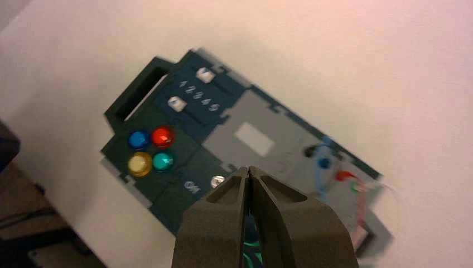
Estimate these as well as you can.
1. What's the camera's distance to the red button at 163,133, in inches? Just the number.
12.5
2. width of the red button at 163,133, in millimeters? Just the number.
30
